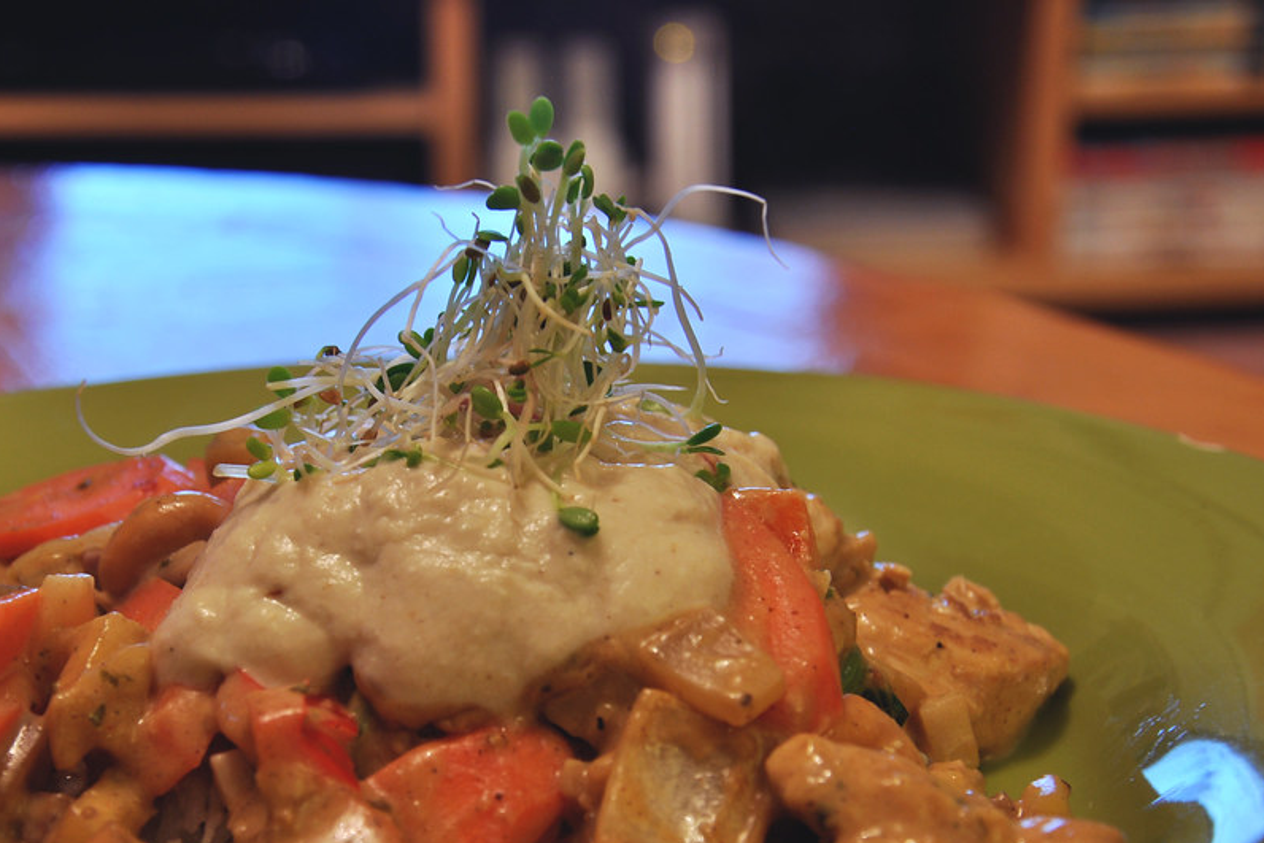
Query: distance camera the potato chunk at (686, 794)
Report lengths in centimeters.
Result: 26.3
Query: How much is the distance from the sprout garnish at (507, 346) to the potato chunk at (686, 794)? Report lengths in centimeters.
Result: 6.8
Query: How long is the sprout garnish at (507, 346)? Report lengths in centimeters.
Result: 9.2
